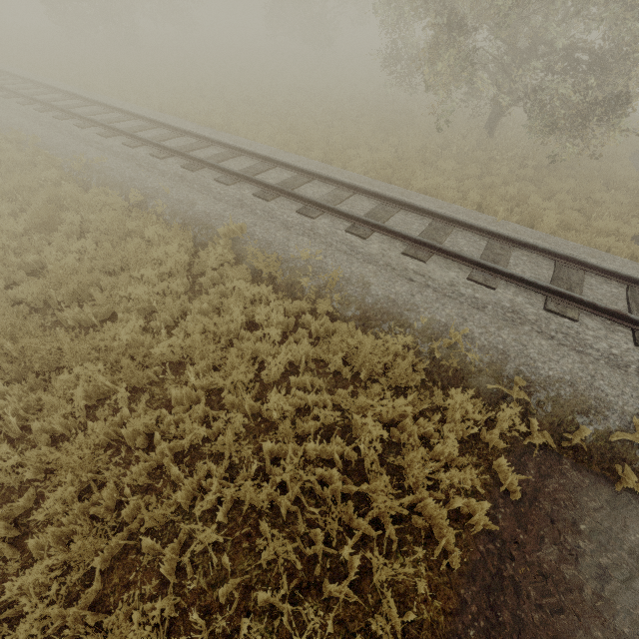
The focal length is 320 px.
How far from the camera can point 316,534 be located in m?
3.50

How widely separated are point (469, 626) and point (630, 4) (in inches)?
623

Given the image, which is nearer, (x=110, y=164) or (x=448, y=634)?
(x=448, y=634)

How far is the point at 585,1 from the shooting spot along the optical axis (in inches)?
382

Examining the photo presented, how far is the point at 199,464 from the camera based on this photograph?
392 centimetres

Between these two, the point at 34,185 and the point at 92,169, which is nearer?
the point at 34,185

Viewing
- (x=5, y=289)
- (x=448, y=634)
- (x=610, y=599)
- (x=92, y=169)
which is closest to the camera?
(x=448, y=634)

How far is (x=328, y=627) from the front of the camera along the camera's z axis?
2.94 m

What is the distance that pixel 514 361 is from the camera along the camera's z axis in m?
5.11

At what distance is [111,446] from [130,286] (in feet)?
10.4

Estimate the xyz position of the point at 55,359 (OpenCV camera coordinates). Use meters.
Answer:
(-3.99, 0.61, 4.83)

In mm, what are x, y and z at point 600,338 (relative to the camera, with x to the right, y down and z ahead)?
(4708, 326, 5352)

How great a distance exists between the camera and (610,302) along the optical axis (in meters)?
6.11

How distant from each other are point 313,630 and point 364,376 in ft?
9.90

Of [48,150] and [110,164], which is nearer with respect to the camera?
[110,164]

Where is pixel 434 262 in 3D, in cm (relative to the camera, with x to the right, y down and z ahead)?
(240, -120, 665)

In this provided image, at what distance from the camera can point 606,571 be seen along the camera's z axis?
365 centimetres

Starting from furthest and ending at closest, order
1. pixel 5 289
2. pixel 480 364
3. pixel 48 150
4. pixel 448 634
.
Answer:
pixel 48 150, pixel 5 289, pixel 480 364, pixel 448 634

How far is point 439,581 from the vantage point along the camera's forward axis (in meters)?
3.44

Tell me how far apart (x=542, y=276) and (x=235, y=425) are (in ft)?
21.6

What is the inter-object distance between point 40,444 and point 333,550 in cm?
352

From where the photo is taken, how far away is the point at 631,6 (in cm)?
958

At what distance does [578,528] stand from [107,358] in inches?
268
